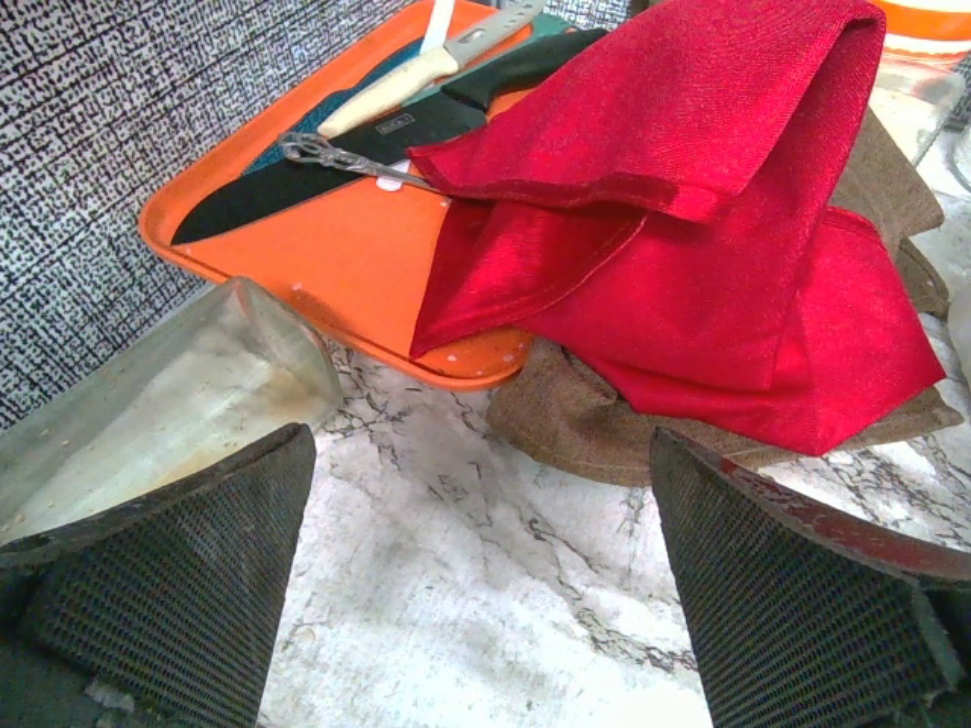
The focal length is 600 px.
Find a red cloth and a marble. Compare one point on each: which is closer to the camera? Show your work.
Red cloth: at (639, 219), depth ≈ 17.2 cm
Marble: at (477, 584), depth ≈ 21.1 cm
Compare the depths: 17.2 < 21.1
Answer: red cloth
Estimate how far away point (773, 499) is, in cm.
9.6
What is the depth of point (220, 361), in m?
0.259
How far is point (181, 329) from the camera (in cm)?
22.0
